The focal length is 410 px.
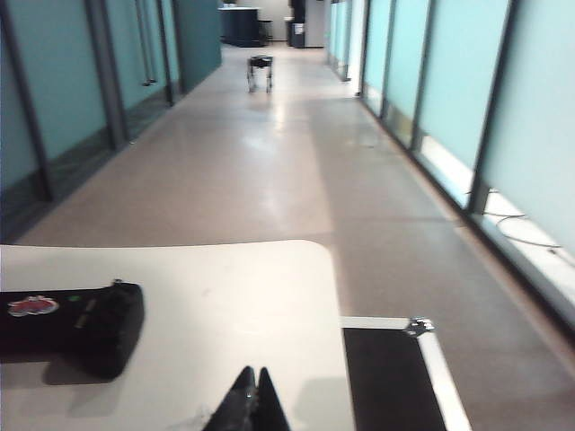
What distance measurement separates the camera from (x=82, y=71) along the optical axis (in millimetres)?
2614

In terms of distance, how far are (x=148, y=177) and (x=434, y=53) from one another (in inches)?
79.54

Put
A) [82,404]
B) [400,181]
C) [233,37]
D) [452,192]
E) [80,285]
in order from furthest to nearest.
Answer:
[233,37] → [400,181] → [452,192] → [80,285] → [82,404]

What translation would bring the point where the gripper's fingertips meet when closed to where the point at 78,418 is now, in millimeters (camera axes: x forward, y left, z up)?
(244, 169, -133)

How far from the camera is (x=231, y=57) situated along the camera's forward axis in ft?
23.468

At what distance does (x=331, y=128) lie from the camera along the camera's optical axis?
3.830 meters

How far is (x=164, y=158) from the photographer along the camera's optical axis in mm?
3062

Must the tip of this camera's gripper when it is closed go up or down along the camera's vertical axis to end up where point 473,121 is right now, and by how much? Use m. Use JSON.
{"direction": "up", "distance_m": 0.515}

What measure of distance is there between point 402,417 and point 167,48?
4.529 meters

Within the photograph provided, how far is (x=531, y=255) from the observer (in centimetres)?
179.1

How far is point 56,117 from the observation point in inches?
91.48

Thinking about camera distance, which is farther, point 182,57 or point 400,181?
point 182,57

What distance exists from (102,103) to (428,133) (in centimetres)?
227.7

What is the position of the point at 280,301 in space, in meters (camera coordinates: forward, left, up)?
(0.477, 0.014, -0.102)

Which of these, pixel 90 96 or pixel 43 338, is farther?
pixel 90 96

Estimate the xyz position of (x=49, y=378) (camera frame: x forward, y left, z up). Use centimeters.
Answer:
(37.6, 22.3, -15.1)

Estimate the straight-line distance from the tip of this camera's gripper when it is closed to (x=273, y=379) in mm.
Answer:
308

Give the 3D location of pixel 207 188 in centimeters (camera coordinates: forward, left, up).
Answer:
(256.3, 53.8, 16.4)

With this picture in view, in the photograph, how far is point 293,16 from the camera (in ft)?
23.557

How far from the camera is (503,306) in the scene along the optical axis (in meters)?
1.528

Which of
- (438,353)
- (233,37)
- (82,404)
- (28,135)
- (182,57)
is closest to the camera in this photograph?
(82,404)

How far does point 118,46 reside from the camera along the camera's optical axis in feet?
10.361

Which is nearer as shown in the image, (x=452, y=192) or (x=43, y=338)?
(x=43, y=338)

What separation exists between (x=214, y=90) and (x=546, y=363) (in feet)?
16.447

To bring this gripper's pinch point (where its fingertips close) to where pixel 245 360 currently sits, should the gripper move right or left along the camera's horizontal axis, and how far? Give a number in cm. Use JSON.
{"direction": "left", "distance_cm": 3.7}

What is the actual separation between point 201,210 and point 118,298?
1881 mm

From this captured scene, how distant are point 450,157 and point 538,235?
0.779 metres
